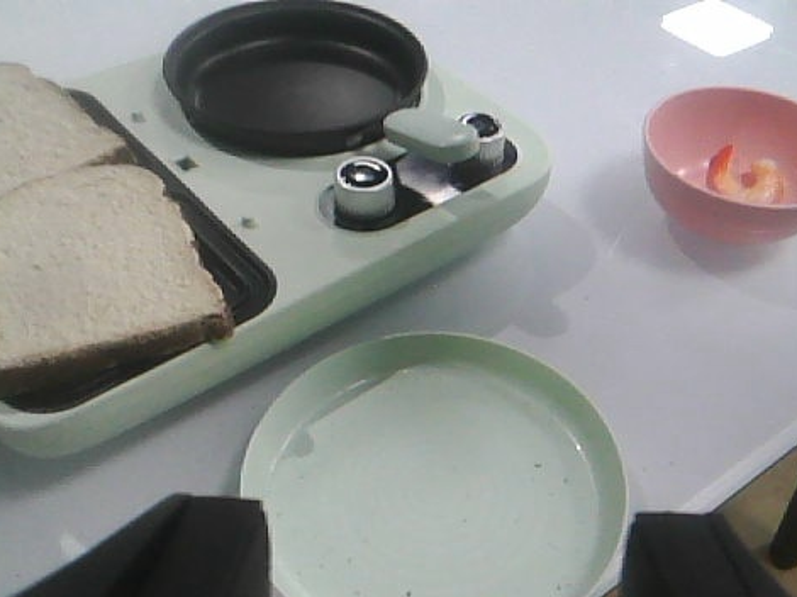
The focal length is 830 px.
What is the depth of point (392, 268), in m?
0.456
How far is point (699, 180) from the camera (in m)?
0.585
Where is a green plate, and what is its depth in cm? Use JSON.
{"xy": [440, 482], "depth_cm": 41.5}
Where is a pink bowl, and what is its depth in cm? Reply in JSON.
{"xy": [767, 126], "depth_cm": 57.8}
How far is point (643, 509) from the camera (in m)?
0.417
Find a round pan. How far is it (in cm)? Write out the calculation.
Pixel: (280, 77)
Endpoints: (165, 78), (424, 78)
Size in pixels = 424 - 165 = 259 px
Real size ~ 16.0 cm
Distance from the camera = focal length * real size / size in pixels = 830 * 16.0 / 259 = 51.3 cm
